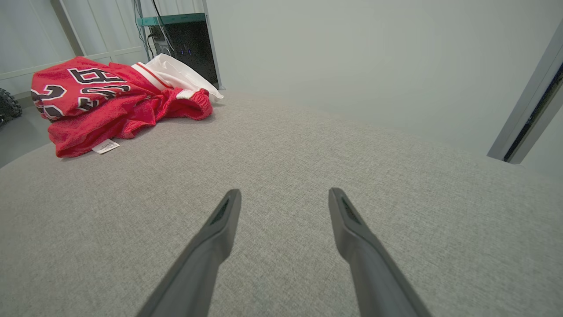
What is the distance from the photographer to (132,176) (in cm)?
23.5

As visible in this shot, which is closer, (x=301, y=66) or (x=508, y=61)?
(x=508, y=61)

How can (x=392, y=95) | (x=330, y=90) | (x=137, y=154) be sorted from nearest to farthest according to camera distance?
(x=137, y=154) < (x=392, y=95) < (x=330, y=90)

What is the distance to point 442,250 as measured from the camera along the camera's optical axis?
0.146 m

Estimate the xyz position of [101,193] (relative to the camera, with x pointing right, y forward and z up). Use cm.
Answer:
(-18.3, 21.8, -1.9)

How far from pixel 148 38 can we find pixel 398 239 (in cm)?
185.7

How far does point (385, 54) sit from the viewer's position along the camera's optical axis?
514 millimetres

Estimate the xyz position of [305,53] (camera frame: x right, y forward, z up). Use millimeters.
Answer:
(71, 646, 364)

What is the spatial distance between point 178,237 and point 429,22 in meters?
0.595

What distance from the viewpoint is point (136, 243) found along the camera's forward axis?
167mm

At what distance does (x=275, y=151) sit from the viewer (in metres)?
0.258

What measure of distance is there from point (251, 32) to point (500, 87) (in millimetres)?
702

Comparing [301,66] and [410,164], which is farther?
[301,66]

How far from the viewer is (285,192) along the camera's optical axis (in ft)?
0.650

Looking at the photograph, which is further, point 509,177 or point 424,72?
point 424,72

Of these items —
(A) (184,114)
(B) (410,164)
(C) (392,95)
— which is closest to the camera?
(B) (410,164)

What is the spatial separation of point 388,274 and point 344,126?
28.0 cm

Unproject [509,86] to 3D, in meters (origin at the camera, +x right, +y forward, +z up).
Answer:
(0.446, 0.401, 0.174)

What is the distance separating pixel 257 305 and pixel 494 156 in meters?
0.616

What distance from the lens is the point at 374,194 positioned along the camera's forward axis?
7.54 inches

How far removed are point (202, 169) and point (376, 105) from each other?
1.718 feet

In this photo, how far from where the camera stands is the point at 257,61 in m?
0.781

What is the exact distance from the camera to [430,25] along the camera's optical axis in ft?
1.430
